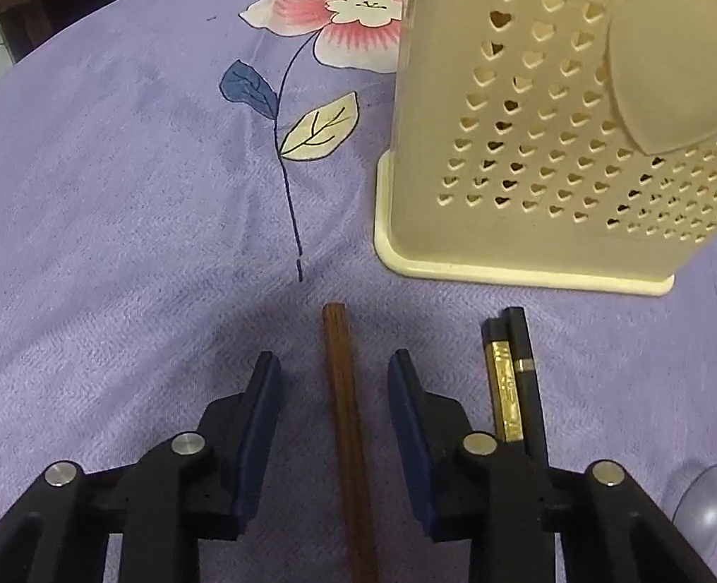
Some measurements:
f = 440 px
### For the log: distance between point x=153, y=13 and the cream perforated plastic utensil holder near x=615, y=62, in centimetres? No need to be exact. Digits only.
30

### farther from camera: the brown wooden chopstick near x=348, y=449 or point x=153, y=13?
point x=153, y=13

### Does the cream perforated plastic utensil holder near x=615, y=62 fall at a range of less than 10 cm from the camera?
Yes.

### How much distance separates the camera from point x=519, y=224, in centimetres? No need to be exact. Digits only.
13

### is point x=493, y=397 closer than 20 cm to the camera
Yes.

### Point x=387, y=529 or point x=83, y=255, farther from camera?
point x=83, y=255

